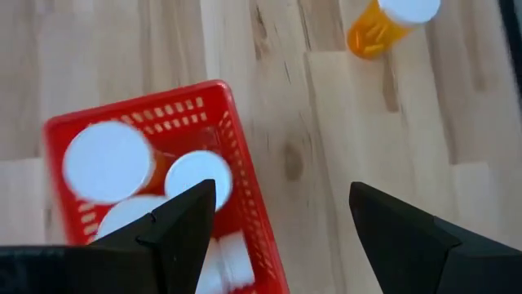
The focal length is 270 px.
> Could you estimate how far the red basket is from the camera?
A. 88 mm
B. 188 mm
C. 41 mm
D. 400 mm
B
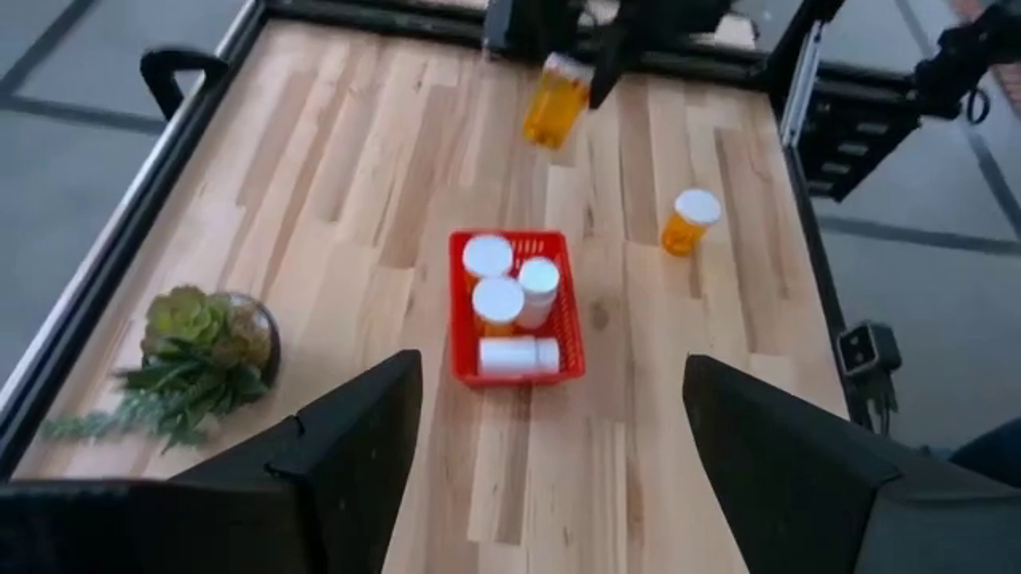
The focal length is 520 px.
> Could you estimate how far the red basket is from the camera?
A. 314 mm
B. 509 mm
B
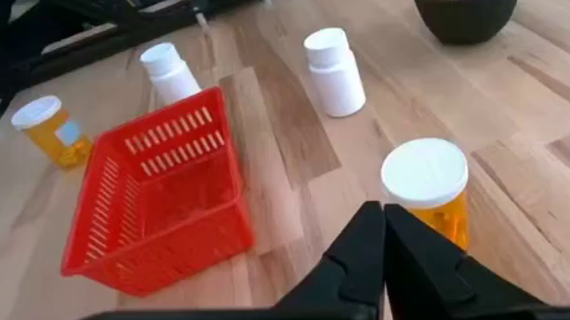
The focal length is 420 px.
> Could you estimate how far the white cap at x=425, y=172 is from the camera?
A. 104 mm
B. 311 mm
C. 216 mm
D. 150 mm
C
